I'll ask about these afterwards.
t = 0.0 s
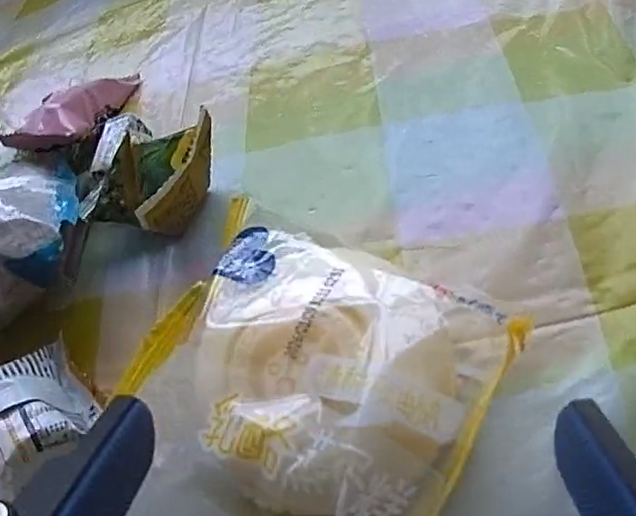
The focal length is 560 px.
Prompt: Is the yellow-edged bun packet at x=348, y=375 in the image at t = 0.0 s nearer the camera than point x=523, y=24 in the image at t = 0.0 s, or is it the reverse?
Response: the yellow-edged bun packet at x=348, y=375 in the image at t = 0.0 s

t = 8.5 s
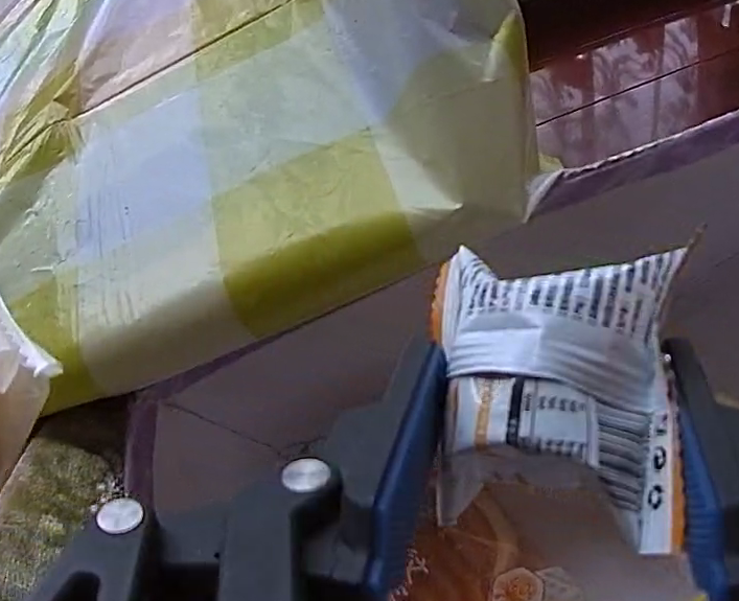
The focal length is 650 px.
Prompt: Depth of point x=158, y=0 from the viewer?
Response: about 26.3 cm

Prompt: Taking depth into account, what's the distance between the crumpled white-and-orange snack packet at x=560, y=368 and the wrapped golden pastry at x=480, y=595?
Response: about 15.3 cm

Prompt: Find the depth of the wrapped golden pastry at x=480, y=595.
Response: about 21.8 cm

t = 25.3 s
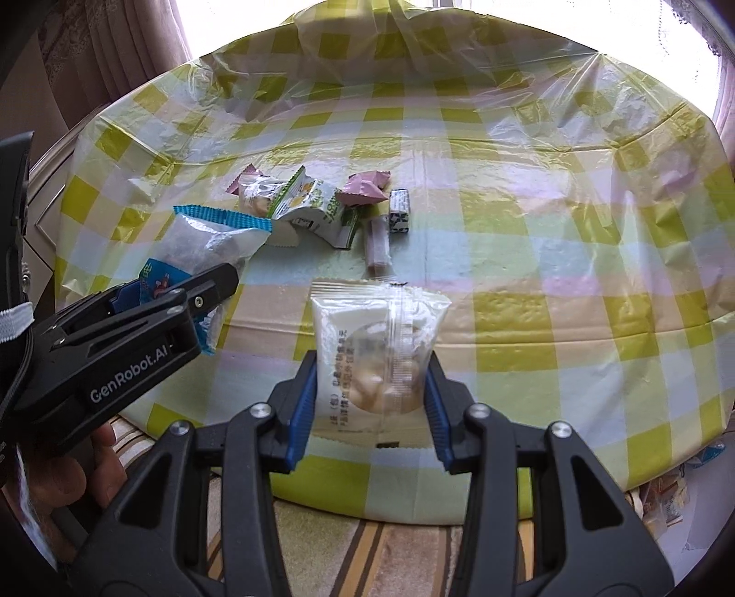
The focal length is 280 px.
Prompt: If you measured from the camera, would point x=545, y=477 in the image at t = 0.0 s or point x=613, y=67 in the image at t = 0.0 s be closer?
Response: point x=545, y=477 in the image at t = 0.0 s

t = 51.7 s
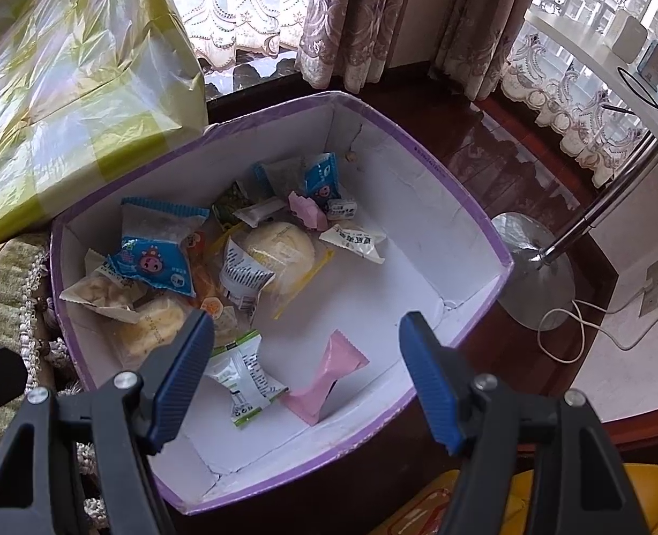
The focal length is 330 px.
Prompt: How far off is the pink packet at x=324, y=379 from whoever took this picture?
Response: about 26.3 cm

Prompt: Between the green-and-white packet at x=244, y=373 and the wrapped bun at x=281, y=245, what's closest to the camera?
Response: the green-and-white packet

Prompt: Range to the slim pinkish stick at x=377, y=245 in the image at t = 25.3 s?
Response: about 19.7 cm

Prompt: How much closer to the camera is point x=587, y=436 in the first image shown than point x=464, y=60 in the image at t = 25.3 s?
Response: 26.5 cm

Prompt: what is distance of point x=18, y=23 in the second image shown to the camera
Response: about 31.3 cm

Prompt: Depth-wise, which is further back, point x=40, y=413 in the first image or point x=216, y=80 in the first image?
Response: point x=216, y=80 in the first image

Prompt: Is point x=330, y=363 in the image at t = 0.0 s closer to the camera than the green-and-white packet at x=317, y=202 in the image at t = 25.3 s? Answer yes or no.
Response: yes

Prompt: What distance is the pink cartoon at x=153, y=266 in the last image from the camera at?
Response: about 22.5 cm

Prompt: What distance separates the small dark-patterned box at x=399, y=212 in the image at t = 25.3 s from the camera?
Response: about 20.2 cm

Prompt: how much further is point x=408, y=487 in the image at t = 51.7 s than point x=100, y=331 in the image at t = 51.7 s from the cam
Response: about 39.9 cm

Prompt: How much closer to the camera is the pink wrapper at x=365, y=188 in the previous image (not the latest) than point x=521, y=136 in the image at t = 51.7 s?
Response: 116.8 cm

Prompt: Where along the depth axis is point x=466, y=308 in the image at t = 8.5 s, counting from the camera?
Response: about 11.5 cm

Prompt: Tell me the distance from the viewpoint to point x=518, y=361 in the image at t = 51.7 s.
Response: about 82.5 cm

